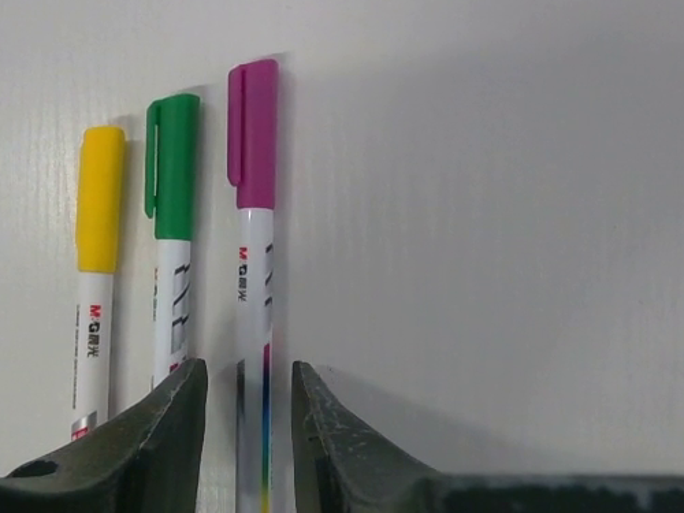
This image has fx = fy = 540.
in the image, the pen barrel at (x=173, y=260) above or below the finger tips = above
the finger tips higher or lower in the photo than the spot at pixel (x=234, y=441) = higher
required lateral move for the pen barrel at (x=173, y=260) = left
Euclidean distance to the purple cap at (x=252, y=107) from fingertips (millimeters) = 74
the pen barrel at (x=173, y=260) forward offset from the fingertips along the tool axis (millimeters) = 26
